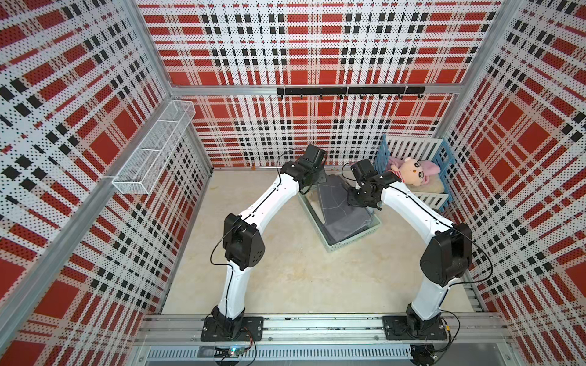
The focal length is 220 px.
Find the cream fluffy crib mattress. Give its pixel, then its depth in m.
(435, 183), 1.052 m
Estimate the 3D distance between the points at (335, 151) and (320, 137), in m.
0.135
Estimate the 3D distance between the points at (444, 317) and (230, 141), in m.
1.176
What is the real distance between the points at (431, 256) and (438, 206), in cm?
65.3
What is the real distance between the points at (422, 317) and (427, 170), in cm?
65.6
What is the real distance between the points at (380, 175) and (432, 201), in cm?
54.2
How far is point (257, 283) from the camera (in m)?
0.858
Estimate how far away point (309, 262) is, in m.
0.901
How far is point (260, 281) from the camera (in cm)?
85.5
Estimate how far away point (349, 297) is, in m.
0.813
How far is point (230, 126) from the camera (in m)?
1.079
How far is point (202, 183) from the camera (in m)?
1.228
